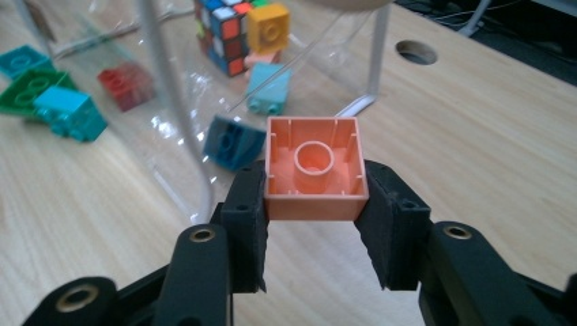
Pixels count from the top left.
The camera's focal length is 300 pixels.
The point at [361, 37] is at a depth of 35.4 centimeters.
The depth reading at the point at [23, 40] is 29.5 centimeters.
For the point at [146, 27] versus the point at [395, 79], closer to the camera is the point at [146, 27].
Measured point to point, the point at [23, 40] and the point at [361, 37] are 35.8 centimeters apart.
